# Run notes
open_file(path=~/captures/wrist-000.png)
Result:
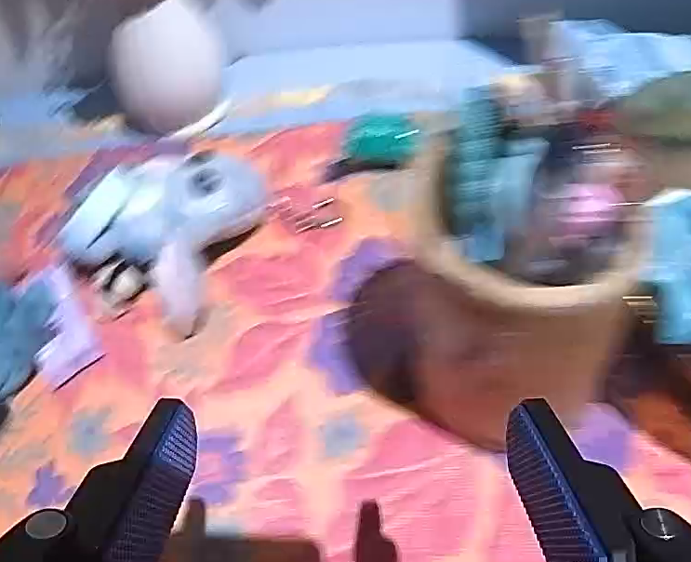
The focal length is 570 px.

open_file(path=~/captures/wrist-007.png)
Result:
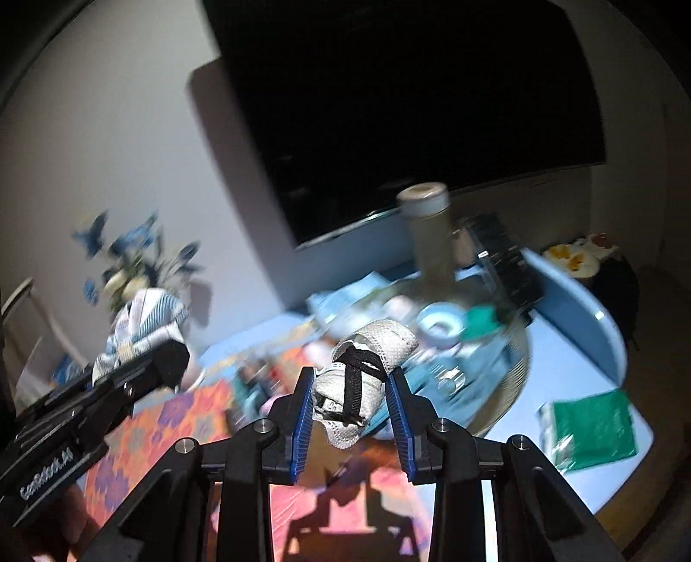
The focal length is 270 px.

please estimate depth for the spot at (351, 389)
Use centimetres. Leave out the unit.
10.0
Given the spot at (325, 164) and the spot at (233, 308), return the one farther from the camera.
spot at (233, 308)
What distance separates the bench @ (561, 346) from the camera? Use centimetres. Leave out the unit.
29.4
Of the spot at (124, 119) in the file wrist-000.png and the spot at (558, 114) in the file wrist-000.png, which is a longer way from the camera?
spot at (124, 119) in the file wrist-000.png
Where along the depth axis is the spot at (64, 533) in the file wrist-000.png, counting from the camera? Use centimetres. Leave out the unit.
7.0
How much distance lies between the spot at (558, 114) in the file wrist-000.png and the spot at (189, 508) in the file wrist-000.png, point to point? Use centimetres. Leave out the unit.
24.1
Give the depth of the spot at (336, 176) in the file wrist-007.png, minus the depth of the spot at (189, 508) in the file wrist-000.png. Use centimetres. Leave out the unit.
10.5
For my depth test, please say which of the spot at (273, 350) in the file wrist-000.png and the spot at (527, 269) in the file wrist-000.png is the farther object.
spot at (273, 350) in the file wrist-000.png
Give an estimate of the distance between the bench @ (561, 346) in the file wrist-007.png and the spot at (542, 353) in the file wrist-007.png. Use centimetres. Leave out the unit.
3.7
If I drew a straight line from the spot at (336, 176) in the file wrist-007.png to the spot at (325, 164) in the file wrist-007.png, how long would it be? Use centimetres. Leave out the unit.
2.5
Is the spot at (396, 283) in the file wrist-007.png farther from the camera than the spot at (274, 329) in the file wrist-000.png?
yes
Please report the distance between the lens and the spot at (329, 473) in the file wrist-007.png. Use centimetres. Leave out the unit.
26.6
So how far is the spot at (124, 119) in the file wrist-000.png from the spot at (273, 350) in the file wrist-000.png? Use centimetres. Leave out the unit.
31.9
